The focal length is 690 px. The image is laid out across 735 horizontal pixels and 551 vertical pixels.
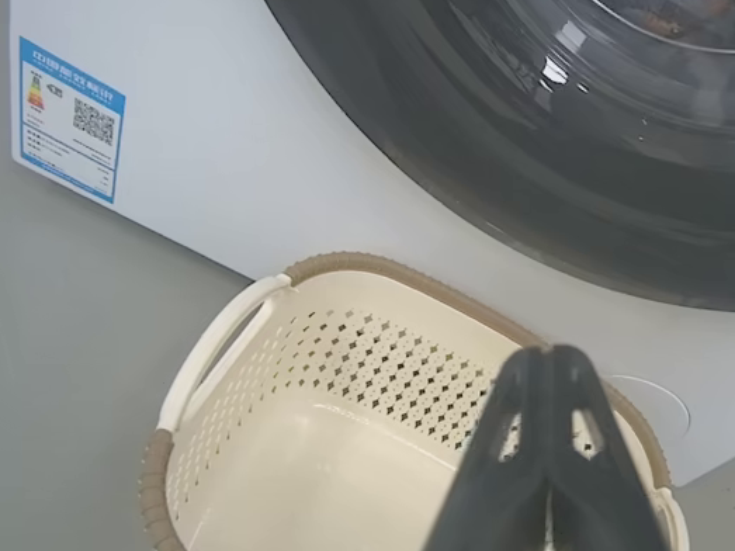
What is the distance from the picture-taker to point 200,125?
456 mm

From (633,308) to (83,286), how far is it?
37.3cm

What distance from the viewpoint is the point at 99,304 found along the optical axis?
531mm

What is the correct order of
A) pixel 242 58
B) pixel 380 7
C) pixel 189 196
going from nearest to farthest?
1. pixel 380 7
2. pixel 242 58
3. pixel 189 196

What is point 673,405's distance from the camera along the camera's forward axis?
497 mm

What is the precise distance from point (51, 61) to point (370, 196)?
7.92 inches

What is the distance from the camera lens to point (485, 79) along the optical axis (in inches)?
13.14

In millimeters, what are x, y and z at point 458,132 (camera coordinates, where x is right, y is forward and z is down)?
(45, 348, -72)

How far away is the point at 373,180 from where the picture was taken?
43.8 centimetres

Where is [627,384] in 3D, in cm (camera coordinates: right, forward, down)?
(19.0, 49.1, 8.3)

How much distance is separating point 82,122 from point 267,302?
0.598 feet

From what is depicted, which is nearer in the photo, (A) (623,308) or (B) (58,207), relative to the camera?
(A) (623,308)

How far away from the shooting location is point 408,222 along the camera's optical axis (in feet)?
1.483

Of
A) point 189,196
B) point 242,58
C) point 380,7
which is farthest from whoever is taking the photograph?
point 189,196

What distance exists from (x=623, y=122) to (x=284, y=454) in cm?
33.0

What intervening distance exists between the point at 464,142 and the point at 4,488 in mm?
321

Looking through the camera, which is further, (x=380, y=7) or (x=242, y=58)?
(x=242, y=58)

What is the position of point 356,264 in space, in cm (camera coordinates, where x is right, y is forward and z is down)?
(-0.6, 44.9, -0.7)

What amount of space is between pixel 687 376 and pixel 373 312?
229mm

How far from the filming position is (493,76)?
13.12 inches

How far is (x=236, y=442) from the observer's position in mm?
500

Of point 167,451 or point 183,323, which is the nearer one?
point 167,451

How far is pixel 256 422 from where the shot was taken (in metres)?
0.513
